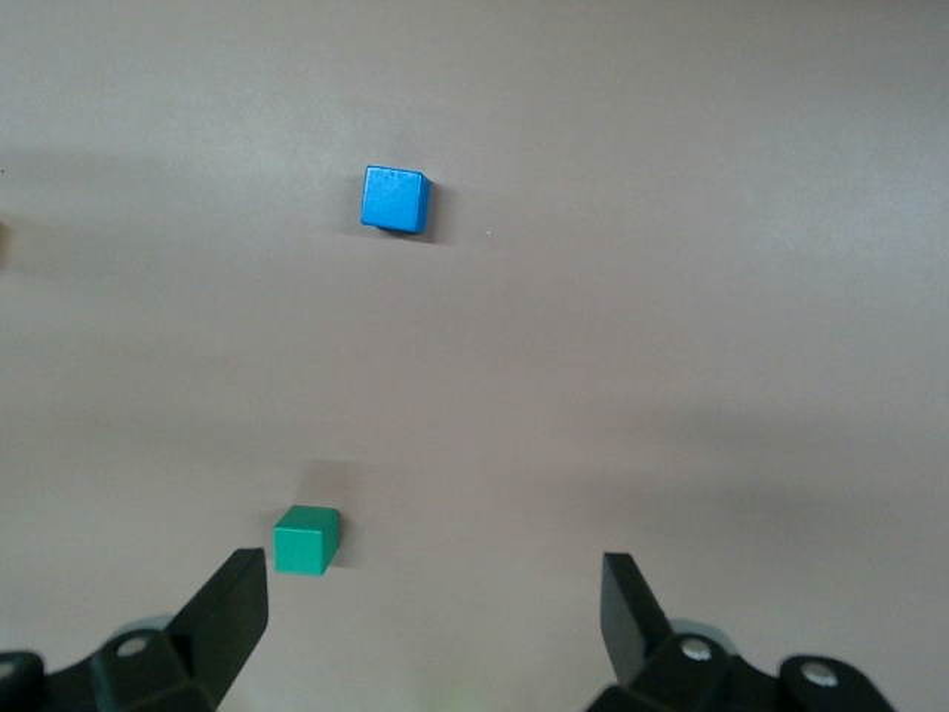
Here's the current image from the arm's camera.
Straight-line from the fingertips, is the green cube @ [307, 530] at most 300 mm away? (yes/no)
no
Which vertical direction in the frame gets the blue block @ [393, 193] over to the green cube @ [307, 530]?
down
In this photo, is the blue block @ [393, 193] on the right or the left side of the gripper?
left
Looking at this image, if the gripper moves 200 mm forward, will the fingertips travel beyond the blue block @ [393, 193]? (yes/no)
no
